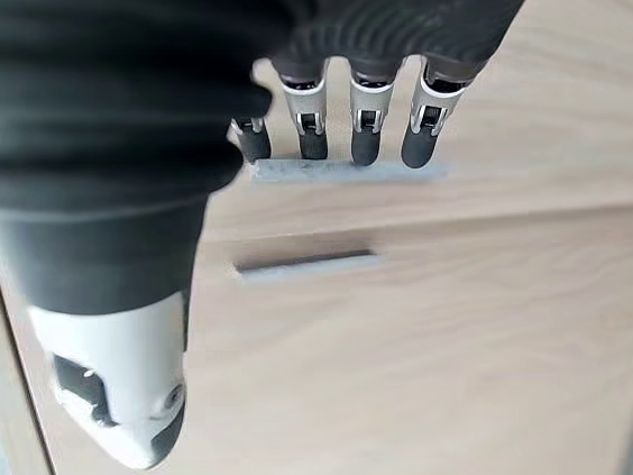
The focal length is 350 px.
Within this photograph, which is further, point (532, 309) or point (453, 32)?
point (532, 309)

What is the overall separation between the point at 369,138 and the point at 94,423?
6.49 inches

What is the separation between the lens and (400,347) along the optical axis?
1.148ft

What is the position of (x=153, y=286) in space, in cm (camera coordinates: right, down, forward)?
(-3.0, 0.9, 6.2)

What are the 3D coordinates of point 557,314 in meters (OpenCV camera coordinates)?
(0.293, 0.095, 0.446)

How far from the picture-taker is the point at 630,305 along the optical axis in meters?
0.513

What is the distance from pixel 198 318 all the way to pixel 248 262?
0.056m

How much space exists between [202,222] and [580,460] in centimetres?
74.0

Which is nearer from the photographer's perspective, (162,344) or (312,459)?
(162,344)

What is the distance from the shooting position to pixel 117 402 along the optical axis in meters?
0.065

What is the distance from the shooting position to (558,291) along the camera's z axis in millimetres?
436

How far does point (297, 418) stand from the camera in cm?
31.5

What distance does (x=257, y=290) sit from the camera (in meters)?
0.271

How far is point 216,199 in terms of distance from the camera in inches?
9.40

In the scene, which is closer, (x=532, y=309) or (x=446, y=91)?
(x=446, y=91)

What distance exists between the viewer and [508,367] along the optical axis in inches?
16.90

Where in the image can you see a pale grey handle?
[348, 170]

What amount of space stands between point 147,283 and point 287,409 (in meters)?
0.287
